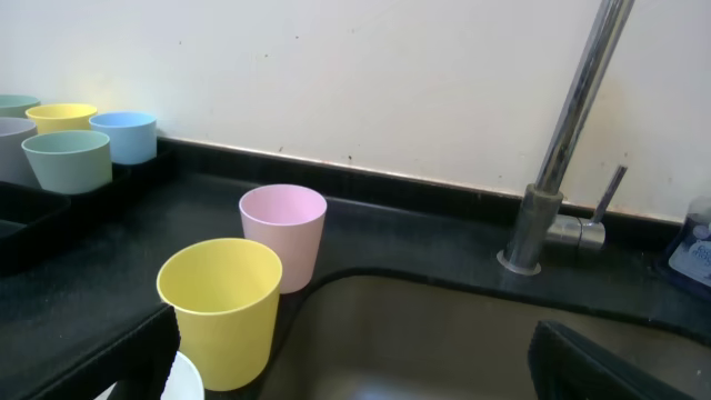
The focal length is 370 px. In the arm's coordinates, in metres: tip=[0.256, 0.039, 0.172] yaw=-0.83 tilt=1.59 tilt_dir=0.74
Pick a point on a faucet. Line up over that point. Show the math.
Faucet: at (567, 145)
Going straight down, the gripper lands: below the picture
Offset right in the picture ≈ 0.205 m
Offset up in the picture ≈ 0.272 m
Picture right, in the arm's axes = (cos(yaw), sin(yaw)) = (cos(-0.83), sin(-0.83)) = (0.675, -0.738)
Picture up, in the arm's axes = (-sin(yaw), cos(yaw)) = (0.738, 0.675)
Move = offset right · picture right + offset up · picture up = 0.205 · (0.675, -0.738) + 0.272 · (0.738, 0.675) = (0.339, 0.032) m
New position = tip + move = (0.256, 0.039) + (0.339, 0.032) = (0.595, 0.071) m
Distance to move = √(0.339² + 0.032²) = 0.341 m
Lined up before moving (within 0.02 m)? 0.341 ≥ 0.02, so no
